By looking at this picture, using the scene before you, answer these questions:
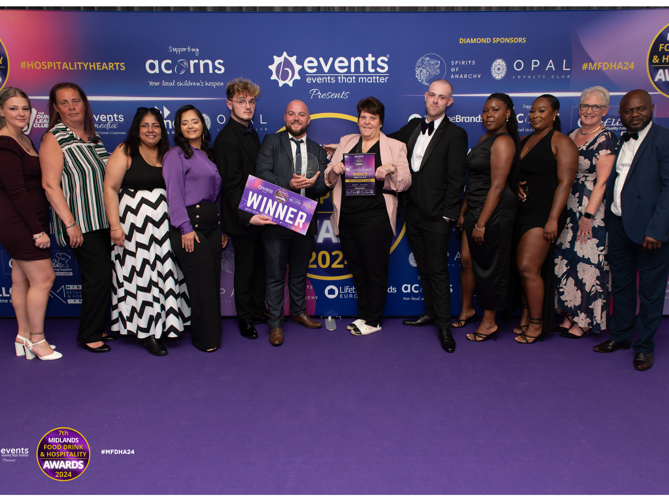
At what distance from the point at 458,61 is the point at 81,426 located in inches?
165

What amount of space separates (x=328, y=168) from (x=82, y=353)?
2.61m

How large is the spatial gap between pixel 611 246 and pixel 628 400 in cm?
123

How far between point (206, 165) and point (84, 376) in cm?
186

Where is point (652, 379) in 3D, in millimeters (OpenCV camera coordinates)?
(2405, 969, 3318)

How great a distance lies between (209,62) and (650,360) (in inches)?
180

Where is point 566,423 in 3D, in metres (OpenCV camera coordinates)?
(1.48, 1.10, 2.80)

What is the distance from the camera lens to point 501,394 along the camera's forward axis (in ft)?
10.2

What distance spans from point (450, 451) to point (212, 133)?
3.42 m

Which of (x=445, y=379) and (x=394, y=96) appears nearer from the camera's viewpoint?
(x=445, y=379)

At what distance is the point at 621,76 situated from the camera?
412 centimetres

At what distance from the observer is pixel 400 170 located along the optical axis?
3.76 metres

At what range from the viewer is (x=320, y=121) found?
4.27 m

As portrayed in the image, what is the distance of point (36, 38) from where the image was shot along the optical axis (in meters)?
4.16

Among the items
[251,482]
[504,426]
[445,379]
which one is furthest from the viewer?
[445,379]

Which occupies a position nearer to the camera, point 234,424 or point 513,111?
point 234,424

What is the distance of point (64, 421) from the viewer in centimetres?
288

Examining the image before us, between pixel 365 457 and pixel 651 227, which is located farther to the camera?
pixel 651 227

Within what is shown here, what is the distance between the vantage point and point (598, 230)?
367cm

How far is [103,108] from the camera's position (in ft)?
14.0

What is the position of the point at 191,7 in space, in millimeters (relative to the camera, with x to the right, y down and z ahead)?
(-1582, -2694, 4949)

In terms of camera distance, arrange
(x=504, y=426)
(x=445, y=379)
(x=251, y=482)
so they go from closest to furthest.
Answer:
(x=251, y=482) < (x=504, y=426) < (x=445, y=379)

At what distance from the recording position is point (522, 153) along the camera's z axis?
3.69 m
